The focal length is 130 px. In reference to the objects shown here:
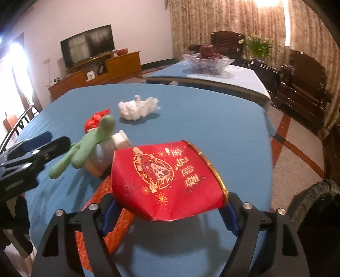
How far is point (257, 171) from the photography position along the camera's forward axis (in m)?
0.170

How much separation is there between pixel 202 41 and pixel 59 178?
3.468 m

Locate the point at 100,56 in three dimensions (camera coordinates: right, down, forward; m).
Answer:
(-1.421, -1.822, 1.931)

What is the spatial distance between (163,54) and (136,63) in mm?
1162

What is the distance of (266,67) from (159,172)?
2.134 meters

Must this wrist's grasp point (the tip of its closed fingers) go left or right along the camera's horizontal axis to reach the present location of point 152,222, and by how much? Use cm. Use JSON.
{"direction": "left", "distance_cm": 2.3}

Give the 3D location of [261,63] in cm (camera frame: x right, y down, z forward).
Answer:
(134.8, -121.4, 129.8)

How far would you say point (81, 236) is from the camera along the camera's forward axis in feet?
0.316

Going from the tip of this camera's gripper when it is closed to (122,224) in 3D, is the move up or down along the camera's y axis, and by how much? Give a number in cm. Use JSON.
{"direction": "down", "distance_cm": 5.4}

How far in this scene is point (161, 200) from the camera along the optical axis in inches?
3.13

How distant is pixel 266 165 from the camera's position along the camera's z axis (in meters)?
0.175

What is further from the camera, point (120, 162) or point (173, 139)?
point (173, 139)

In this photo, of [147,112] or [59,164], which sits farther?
[147,112]

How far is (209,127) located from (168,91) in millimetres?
221

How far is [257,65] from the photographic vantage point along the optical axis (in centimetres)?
133.3

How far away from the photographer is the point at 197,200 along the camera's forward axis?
80mm

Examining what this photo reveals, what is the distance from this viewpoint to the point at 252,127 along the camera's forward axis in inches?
9.72

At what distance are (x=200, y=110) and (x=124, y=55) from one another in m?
2.837

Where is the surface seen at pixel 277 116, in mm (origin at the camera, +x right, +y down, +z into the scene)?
(1271, -340, 1136)

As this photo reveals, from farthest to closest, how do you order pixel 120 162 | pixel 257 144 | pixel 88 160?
pixel 257 144
pixel 88 160
pixel 120 162

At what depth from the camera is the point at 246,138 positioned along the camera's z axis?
0.224 m

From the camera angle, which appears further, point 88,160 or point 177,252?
point 88,160

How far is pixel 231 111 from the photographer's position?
293mm

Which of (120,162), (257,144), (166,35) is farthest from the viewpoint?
(166,35)

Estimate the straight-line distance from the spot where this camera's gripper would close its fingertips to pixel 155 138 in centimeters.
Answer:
12.7

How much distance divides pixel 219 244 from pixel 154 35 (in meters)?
3.966

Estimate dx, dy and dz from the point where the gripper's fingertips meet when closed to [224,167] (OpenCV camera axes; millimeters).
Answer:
(80, -4, 55)
